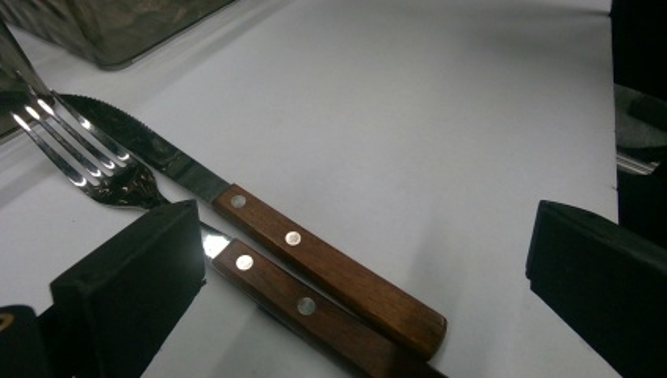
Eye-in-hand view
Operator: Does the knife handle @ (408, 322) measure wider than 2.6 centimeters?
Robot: no
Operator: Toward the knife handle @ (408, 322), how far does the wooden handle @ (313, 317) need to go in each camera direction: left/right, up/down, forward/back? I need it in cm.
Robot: right by 3.1 centimeters, then down by 0.2 centimeters, then forward by 0.1 centimeters
